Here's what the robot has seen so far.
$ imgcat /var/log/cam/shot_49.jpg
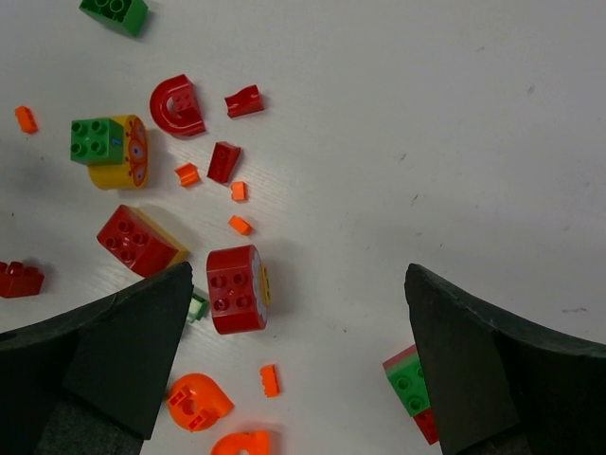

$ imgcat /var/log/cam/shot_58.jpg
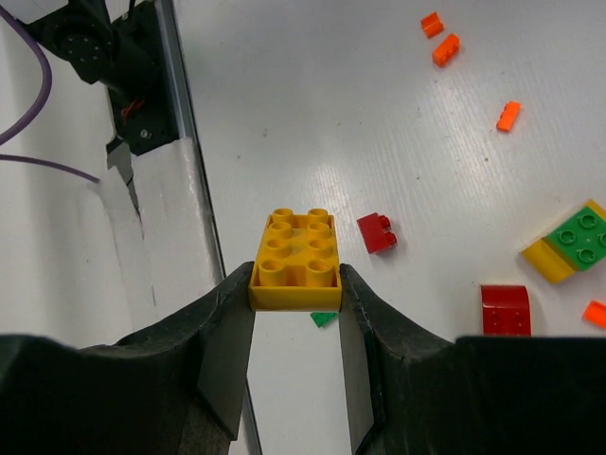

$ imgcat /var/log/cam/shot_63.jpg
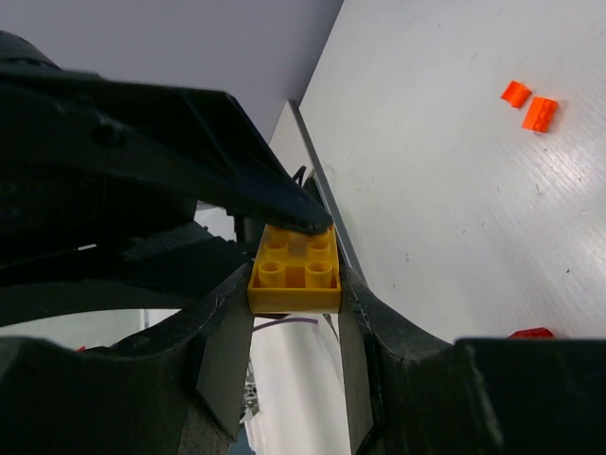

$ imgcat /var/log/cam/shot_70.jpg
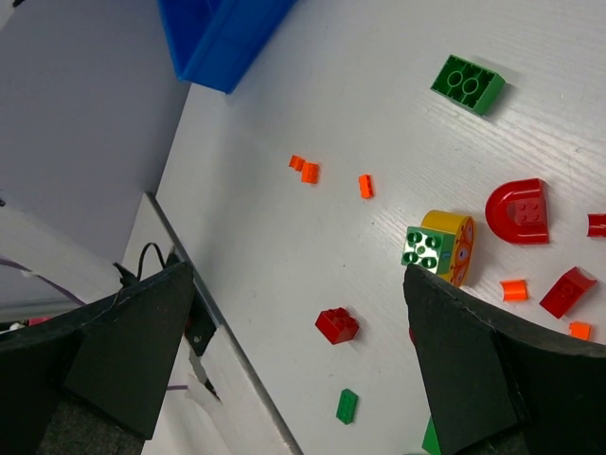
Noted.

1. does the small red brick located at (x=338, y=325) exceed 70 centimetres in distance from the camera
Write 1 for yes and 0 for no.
0
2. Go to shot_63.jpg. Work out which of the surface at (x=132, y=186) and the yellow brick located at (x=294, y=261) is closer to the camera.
The yellow brick located at (x=294, y=261).
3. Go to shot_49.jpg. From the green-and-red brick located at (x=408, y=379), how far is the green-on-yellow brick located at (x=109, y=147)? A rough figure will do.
28 centimetres.
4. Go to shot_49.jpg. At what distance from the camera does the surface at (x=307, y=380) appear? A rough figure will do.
30 centimetres.
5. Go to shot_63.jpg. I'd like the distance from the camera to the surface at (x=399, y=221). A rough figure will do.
43 centimetres.
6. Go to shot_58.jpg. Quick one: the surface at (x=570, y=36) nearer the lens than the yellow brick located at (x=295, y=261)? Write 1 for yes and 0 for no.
0
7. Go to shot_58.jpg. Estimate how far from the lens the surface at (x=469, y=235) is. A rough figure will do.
32 centimetres.
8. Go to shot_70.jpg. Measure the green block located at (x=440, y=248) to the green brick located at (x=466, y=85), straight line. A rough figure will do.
14 centimetres.
